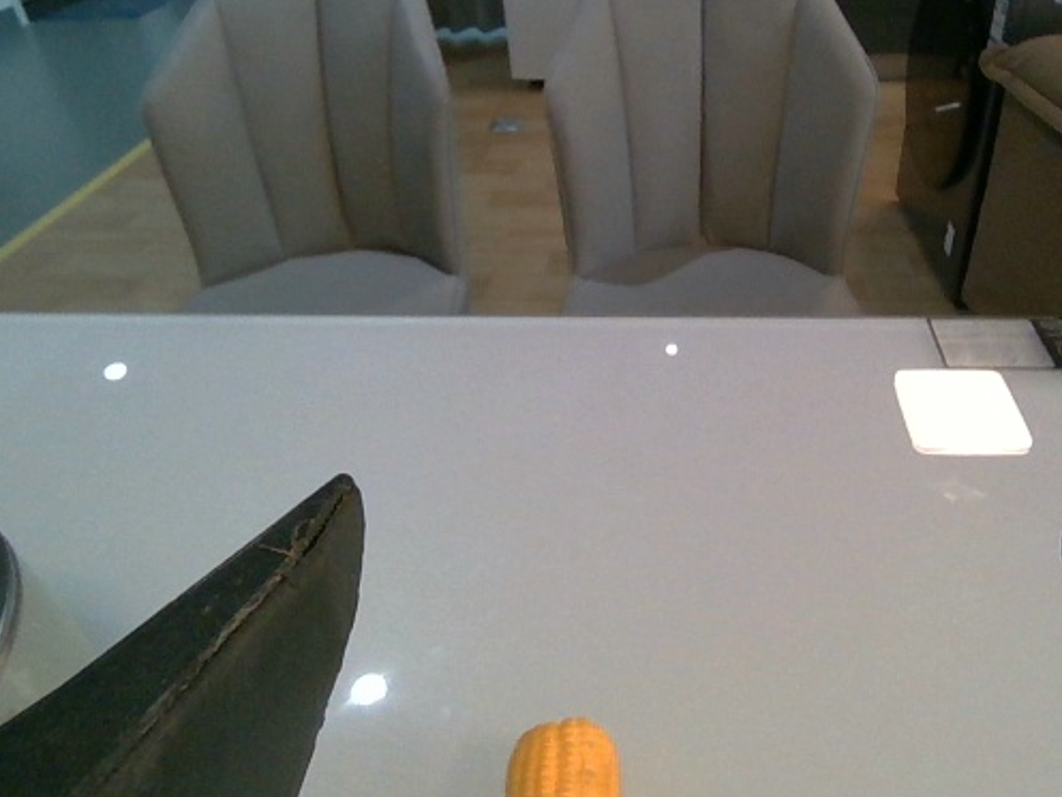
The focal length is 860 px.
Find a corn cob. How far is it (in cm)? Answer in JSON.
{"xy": [562, 772], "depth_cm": 36.9}
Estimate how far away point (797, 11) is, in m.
1.15
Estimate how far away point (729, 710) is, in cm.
45.6
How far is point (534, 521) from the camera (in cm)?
57.8
